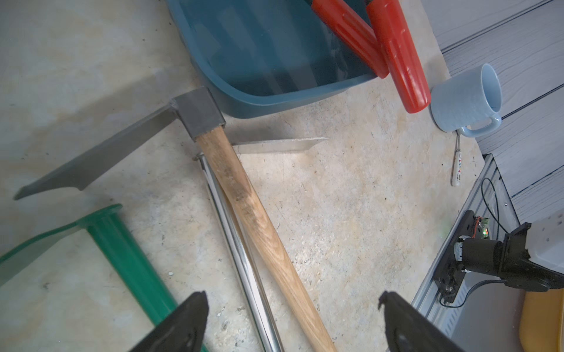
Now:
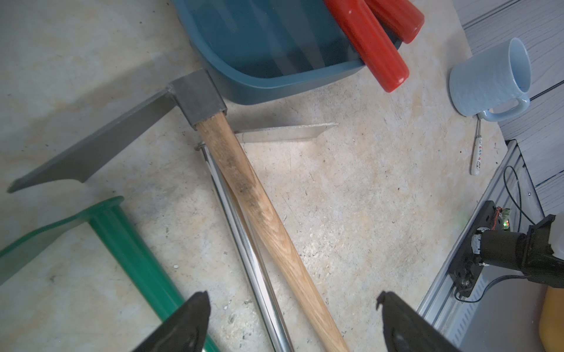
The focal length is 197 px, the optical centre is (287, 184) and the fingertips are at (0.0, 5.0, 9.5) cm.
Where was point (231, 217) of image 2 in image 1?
[226, 224]
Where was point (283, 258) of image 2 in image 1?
[276, 264]
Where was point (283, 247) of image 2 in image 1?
[277, 254]
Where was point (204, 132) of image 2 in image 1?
[203, 144]
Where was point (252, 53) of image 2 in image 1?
[249, 71]
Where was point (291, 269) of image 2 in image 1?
[284, 275]
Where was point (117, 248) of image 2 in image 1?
[114, 254]
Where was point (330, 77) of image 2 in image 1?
[322, 95]
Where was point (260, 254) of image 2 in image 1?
[254, 260]
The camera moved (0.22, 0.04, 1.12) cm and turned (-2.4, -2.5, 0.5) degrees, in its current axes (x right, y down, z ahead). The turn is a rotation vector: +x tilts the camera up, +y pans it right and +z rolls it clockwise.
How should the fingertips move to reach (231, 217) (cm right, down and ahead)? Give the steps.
In image 1: (226, 224)
Lens distortion: small
Corrected for the turn = (226, 224) rotated by (2.4, 2.5, -0.5) degrees = (236, 216)
Parallax in x = 236 - 231 = 5 px, too small to triangulate
Depth by eye ≈ 18.9 cm
Right of the camera ≈ -5.5 cm
Down from the camera ≈ 2.9 cm
Offset = (right, down, depth) - fingertips = (-5.5, 2.9, 18.9) - (0.0, 5.0, 9.5) = (-5.5, -2.1, 9.4) cm
Between the fingers? no
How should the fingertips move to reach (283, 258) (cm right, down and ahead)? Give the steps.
In image 1: (276, 264)
Lens distortion: small
Corrected for the turn = (276, 264) rotated by (2.4, 2.5, -0.5) degrees = (285, 254)
Parallax in y = 254 - 258 = -4 px, too small to triangulate
Depth by eye ≈ 18.8 cm
Right of the camera ≈ -0.5 cm
Down from the camera ≈ 6.5 cm
Offset = (right, down, depth) - fingertips = (-0.5, 6.5, 18.8) - (0.0, 5.0, 9.5) = (-0.5, 1.5, 9.3) cm
Between the fingers? no
